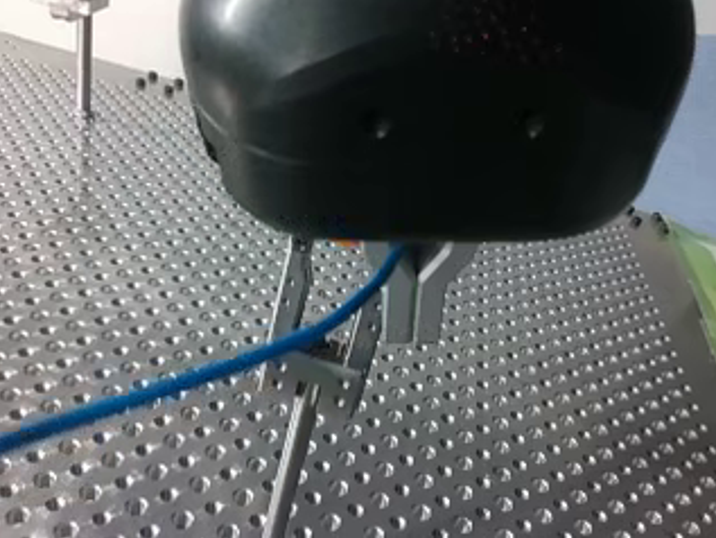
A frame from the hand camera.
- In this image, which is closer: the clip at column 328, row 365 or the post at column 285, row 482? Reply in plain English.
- The clip is nearer.
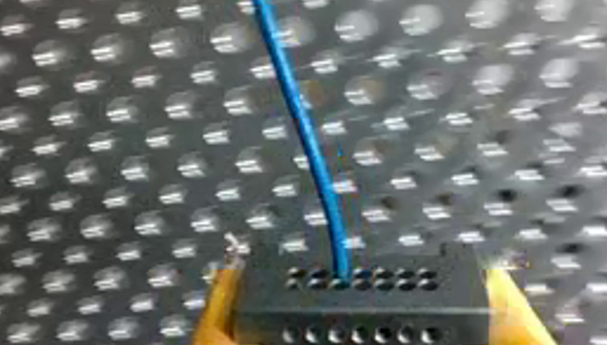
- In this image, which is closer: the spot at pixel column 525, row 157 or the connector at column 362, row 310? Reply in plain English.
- The connector at column 362, row 310 is nearer.
